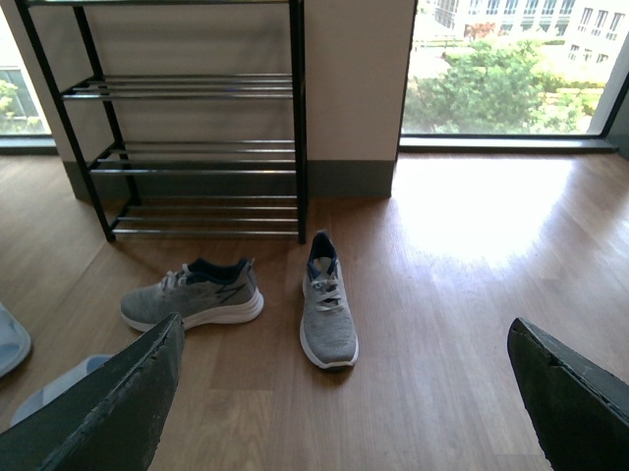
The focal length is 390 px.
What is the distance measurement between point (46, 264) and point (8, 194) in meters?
0.492

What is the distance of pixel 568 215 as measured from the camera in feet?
3.720

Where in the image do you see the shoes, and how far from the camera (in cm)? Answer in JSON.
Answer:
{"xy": [193, 291], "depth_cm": 73.7}

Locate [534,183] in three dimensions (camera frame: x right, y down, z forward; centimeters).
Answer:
(74.1, -19.0, 131.2)

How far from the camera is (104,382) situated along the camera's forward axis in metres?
0.072

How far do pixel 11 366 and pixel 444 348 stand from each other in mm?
771

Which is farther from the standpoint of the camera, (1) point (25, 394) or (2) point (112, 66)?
(2) point (112, 66)

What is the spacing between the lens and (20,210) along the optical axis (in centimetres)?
114.0

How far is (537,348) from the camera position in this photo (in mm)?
87

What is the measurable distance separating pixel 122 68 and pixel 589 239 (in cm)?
127.1

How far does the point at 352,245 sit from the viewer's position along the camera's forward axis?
0.994m

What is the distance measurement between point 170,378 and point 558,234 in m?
1.181

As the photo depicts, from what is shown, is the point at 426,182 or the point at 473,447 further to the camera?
the point at 426,182

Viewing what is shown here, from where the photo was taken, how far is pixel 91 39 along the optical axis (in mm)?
903

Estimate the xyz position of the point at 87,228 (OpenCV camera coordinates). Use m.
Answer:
(-0.616, -0.033, 1.056)

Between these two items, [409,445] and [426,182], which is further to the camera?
[426,182]

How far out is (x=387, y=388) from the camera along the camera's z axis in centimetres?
65.7

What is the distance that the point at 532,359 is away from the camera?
0.088 m
